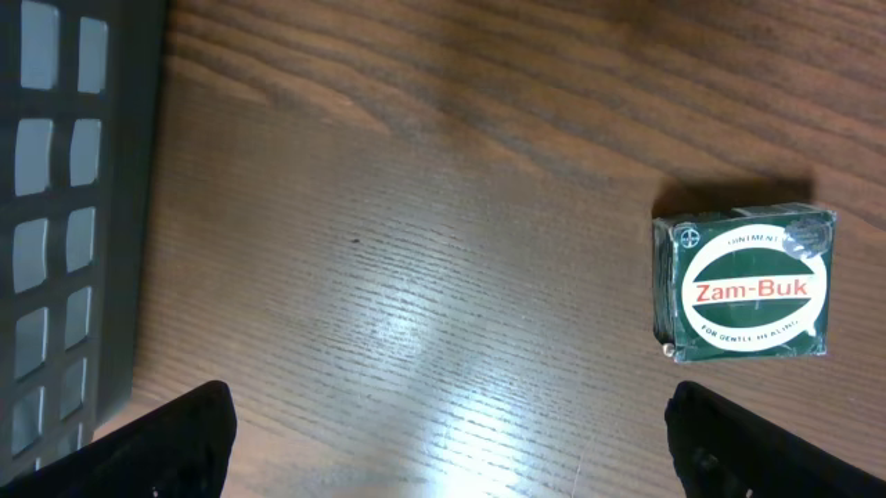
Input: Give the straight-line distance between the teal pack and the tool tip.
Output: 154 mm
